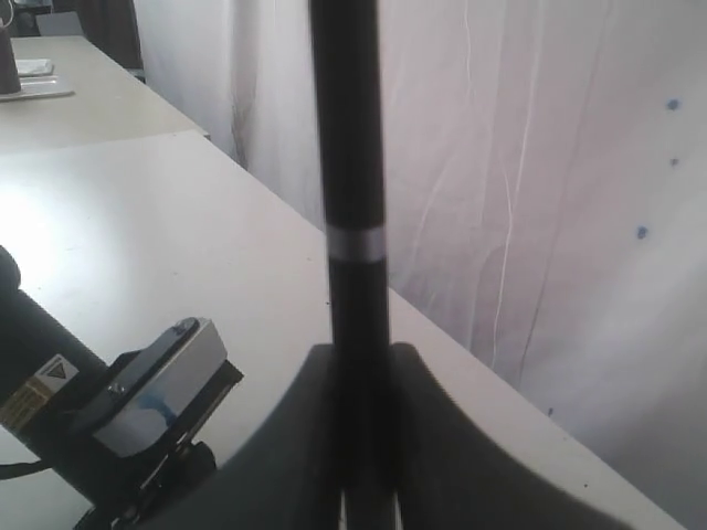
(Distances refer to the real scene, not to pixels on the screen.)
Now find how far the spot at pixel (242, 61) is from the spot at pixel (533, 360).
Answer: 825 mm
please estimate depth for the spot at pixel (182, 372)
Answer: 296 mm
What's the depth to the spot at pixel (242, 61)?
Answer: 1097 mm
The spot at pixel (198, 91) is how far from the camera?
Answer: 1396 mm
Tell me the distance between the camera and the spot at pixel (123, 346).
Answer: 513 mm
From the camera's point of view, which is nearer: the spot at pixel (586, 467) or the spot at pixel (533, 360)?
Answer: the spot at pixel (586, 467)
